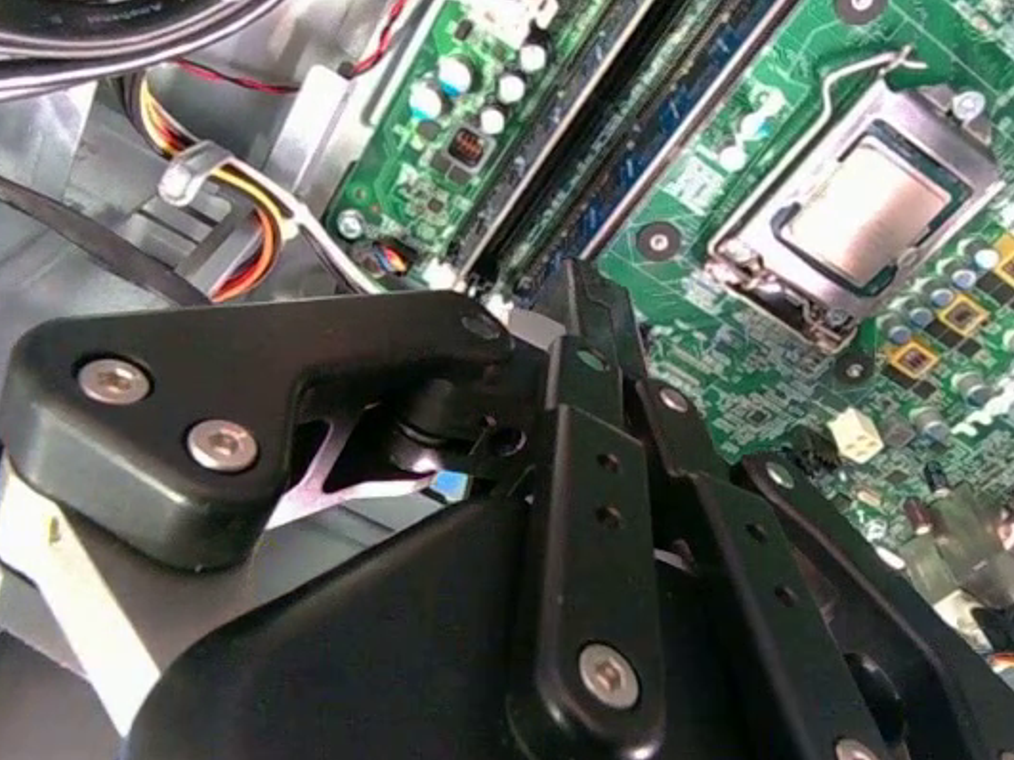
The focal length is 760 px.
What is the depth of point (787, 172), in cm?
19.3
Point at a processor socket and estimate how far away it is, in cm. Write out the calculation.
Position in the image: (866, 199)
Opposite edges: (760, 307), (949, 115)
Size in pixels = √((949 − 760)² + (307 − 115)²) = 269 px
Real size ≈ 6.6 cm
Depth = focal length × real size / size in pixels = 760 × 6.6 / 269 = 18.6 cm
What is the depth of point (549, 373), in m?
0.12
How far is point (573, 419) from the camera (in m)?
0.10
